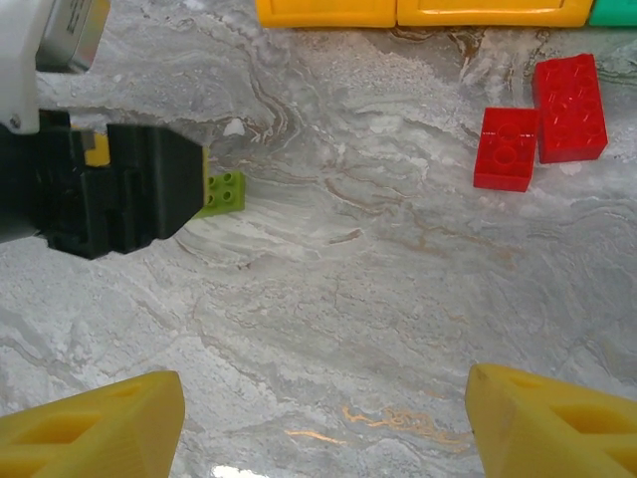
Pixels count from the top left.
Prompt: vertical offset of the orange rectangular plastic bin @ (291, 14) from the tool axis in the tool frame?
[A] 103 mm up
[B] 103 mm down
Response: A

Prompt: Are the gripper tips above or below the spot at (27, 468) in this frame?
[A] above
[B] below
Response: A

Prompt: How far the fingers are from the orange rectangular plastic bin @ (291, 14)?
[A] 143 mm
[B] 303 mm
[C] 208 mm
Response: B

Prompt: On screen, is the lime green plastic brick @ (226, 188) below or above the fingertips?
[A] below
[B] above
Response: B

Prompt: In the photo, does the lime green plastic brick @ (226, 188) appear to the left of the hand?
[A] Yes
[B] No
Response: A

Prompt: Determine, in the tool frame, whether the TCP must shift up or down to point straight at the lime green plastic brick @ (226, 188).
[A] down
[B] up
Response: A

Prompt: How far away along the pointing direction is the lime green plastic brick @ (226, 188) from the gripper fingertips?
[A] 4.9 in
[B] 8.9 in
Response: B

